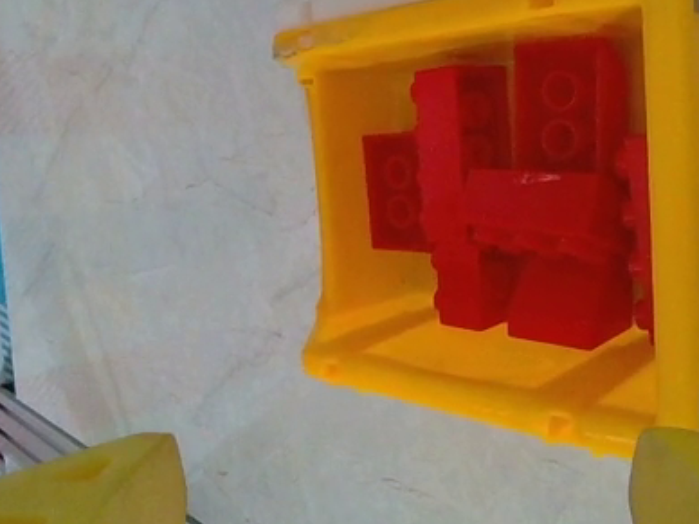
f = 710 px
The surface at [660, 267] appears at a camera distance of 16 centimetres.
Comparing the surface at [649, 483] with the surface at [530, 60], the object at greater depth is the surface at [530, 60].
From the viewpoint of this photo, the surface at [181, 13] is 42 centimetres away.
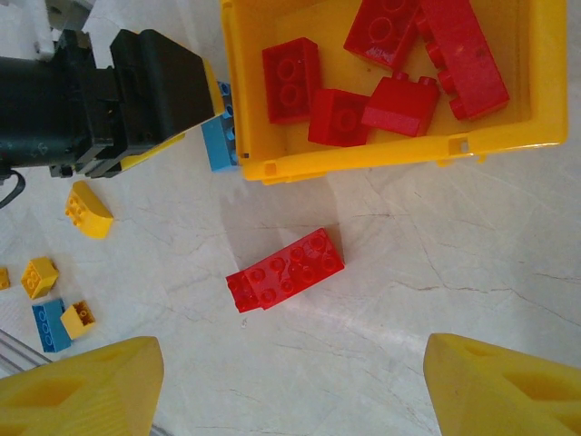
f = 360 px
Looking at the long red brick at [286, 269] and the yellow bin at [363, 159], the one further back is the long red brick.
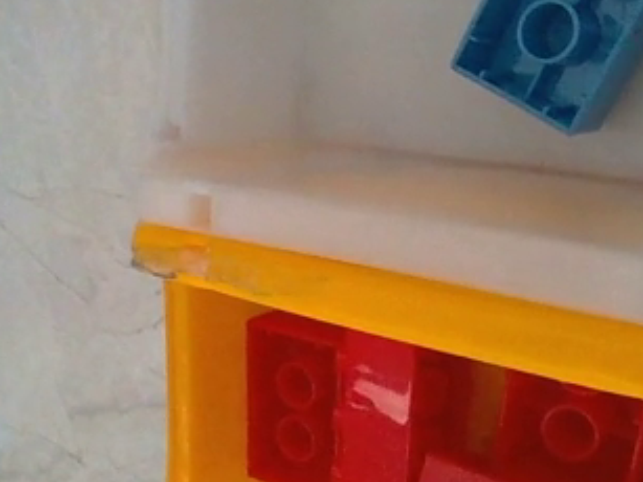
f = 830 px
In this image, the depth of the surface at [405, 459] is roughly 19 centimetres.
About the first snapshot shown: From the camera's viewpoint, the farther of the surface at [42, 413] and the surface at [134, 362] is the surface at [42, 413].
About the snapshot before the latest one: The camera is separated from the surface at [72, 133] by 18 centimetres.
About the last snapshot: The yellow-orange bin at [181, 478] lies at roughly 22 centimetres from the camera.
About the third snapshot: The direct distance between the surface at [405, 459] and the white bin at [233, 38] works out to 11 centimetres.
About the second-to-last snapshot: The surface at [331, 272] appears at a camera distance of 24 centimetres.
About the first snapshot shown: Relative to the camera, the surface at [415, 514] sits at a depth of 35 centimetres.
